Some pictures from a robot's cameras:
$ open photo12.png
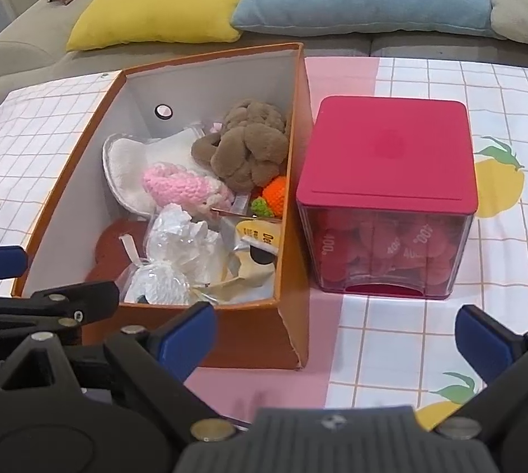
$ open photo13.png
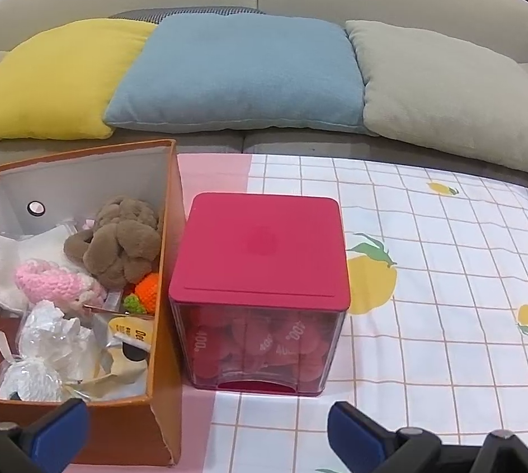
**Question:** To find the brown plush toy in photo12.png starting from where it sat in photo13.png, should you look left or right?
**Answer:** right

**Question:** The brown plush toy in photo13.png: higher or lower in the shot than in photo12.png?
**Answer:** lower

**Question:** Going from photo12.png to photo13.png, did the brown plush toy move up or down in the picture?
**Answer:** down

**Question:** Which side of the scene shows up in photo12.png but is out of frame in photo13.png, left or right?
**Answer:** left

